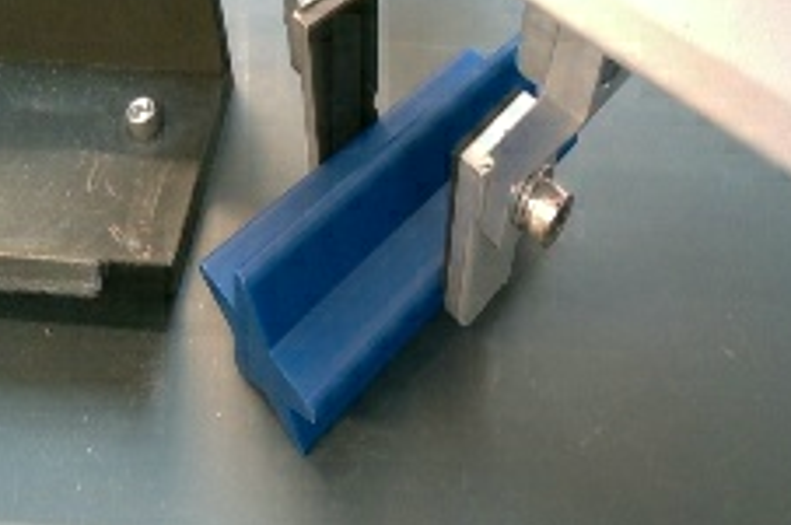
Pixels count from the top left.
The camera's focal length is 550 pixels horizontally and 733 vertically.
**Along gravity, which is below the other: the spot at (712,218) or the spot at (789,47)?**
The spot at (712,218).

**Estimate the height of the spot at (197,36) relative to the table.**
1.8 centimeters.

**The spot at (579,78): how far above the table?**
6.8 centimeters.

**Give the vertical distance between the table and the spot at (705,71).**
9.2 centimeters.

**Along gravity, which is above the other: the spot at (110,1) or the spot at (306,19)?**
The spot at (306,19).

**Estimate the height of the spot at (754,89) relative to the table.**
9.3 centimeters.

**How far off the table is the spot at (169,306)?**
0.0 centimeters.

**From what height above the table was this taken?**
12.8 centimeters.

